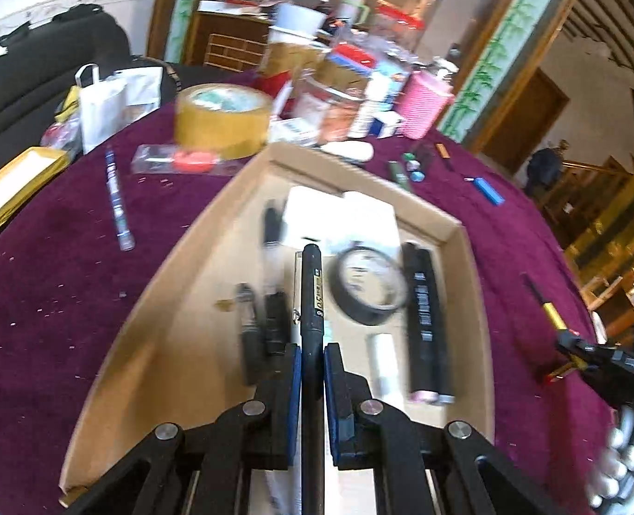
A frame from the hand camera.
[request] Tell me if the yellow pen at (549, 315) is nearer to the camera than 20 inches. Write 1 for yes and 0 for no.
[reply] 1
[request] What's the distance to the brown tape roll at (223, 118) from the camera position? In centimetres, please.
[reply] About 24.0 centimetres from the camera.
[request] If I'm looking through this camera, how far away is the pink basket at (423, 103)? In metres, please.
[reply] Close to 0.461 metres.
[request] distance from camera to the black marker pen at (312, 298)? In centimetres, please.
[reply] Somewhere near 13.4 centimetres.
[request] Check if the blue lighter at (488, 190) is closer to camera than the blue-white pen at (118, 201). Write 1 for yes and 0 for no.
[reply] 0
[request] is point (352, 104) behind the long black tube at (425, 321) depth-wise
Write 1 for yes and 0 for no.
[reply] 1
